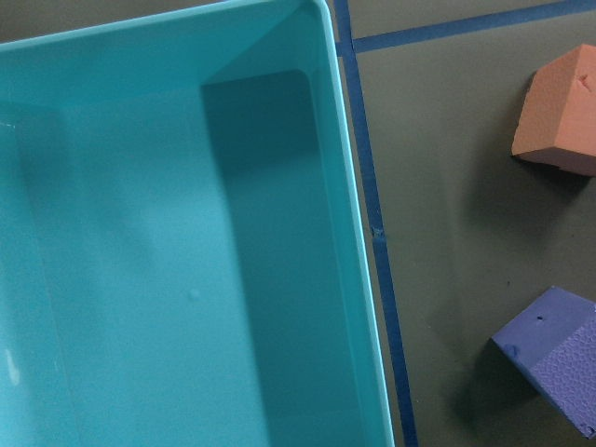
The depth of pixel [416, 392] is 32 centimetres.
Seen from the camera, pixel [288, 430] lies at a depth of 33 centimetres.
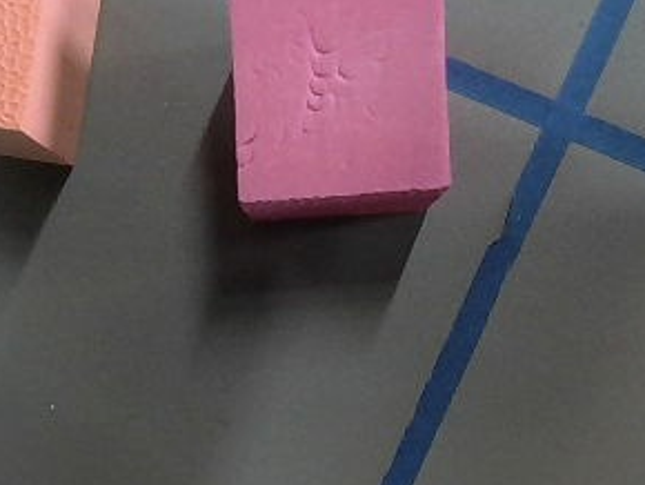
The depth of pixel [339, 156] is 29 centimetres.
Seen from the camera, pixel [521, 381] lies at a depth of 34 centimetres.
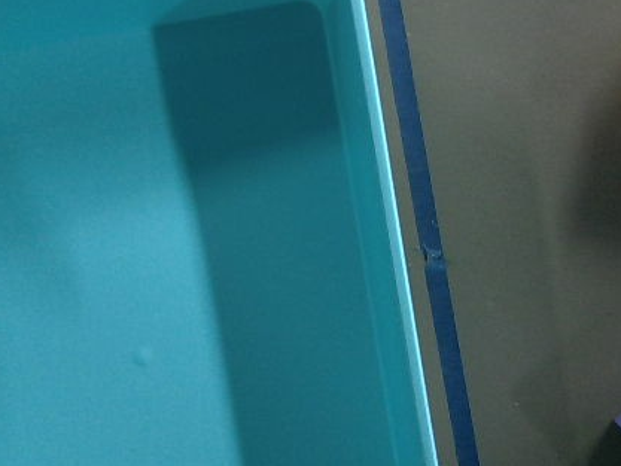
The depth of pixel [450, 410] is 32 centimetres.
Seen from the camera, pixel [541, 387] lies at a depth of 32 centimetres.
